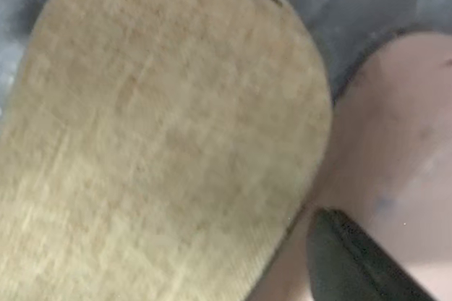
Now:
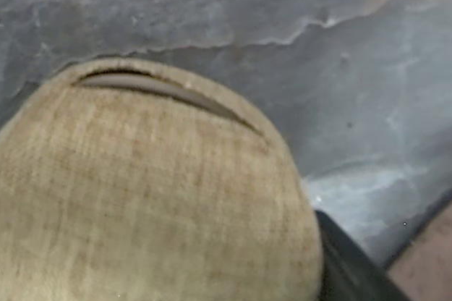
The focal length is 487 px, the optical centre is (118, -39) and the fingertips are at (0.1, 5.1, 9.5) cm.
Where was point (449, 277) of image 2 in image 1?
[358, 120]
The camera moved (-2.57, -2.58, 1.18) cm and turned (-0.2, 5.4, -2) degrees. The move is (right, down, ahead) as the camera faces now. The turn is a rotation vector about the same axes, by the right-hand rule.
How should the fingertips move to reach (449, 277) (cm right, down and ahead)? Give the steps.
Same point in image 1: (358, 120)
Lens distortion: small
Without the rotation = (358, 120) rotated by (0.2, -5.4, 2) degrees = (298, 119)
Shift in y = 119 - 277 = -158 px
Pixels from centre = 119 - (-39) = 158 px
Depth = (focal length * move down - pixels from centre * move ahead) / shift = (487 * (-2.58) - 158 * 1.18) / (-158) = (-1256.46 - 186.44) / (-158) = -1442.9 / (-158) = 9.1 cm
Right of the camera ≈ 6.2 cm
Down from the camera ≈ 5.6 cm
Offset = (right, down, depth) - fingertips = (6.2, 5.6, 9.1) - (0.1, 5.1, 9.5) = (6.1, 0.5, -0.4) cm
Between the fingers? no
